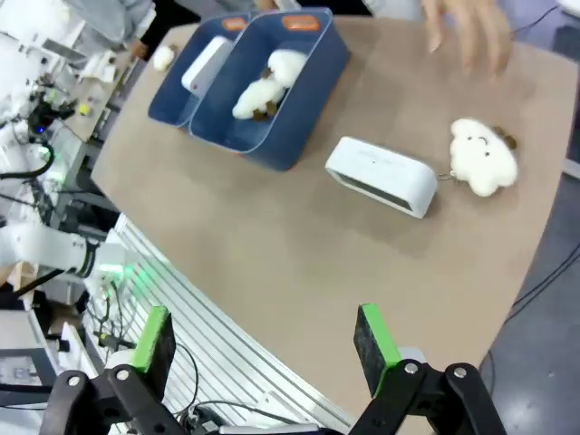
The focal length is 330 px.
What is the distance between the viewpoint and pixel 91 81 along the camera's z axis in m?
2.038

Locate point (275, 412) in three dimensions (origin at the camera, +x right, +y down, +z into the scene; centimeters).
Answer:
(-3.2, 37.9, 58.4)

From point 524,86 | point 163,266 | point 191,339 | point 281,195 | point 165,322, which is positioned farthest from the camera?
point 163,266

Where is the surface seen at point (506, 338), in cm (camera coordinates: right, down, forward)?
(79.2, 42.2, 97.4)

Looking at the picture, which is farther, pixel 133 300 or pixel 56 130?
pixel 56 130

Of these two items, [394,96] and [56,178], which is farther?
[56,178]

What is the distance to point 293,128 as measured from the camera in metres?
0.483

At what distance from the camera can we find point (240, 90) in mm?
608

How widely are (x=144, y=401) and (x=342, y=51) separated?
0.555 meters

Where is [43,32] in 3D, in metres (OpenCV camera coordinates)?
(-3.621, -2.812, 3.194)

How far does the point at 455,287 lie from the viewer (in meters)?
0.361

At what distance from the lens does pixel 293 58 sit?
0.523 m

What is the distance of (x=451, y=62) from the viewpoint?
42.2 centimetres

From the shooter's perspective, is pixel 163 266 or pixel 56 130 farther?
pixel 56 130

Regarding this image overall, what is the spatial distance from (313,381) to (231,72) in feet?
1.811

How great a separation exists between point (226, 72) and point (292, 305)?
43.7 centimetres

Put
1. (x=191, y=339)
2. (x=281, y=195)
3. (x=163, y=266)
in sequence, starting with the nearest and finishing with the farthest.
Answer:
(x=281, y=195), (x=191, y=339), (x=163, y=266)

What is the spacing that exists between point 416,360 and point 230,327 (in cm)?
66.3

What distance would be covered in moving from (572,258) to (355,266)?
1081 millimetres

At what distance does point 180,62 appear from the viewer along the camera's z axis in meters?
0.675

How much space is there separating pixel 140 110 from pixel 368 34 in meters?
0.737

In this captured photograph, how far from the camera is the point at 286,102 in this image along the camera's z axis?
44.7 centimetres

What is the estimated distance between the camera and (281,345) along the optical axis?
46.6 centimetres
